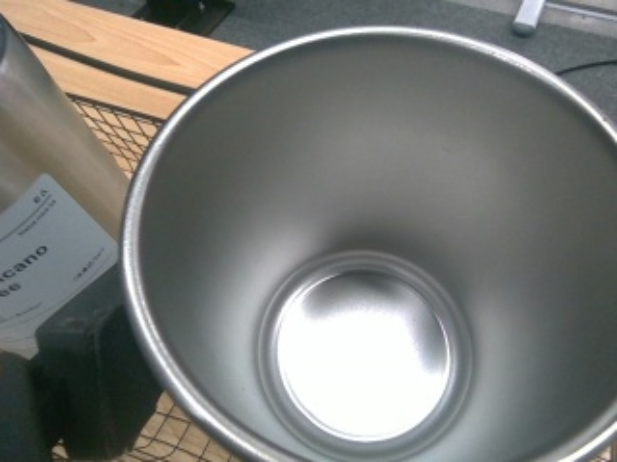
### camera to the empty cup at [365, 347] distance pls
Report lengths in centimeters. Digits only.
11.3

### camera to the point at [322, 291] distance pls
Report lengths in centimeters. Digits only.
12.3

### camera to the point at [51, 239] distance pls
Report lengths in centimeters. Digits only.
13.9

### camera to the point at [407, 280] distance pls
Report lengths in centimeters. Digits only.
12.1

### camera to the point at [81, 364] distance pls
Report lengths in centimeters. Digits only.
6.3

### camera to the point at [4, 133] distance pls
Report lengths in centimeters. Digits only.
11.6

